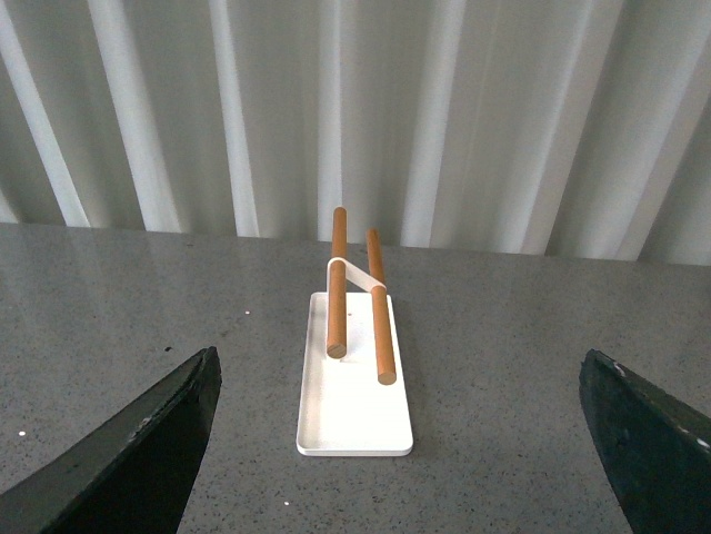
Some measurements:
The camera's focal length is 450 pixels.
Operator: Please report the distance between the lens and the surface at column 94, row 193.
(A) 75.2 cm
(B) 47.9 cm
Robot: (A)
Operator: I'd like the distance from the camera to the surface at column 139, row 244.
(A) 136.1 cm
(B) 72.8 cm
Robot: (B)
Operator: What's the camera's distance to the surface at column 188, row 105?
(A) 67.4 cm
(B) 31.0 cm
(C) 146.5 cm
Robot: (A)
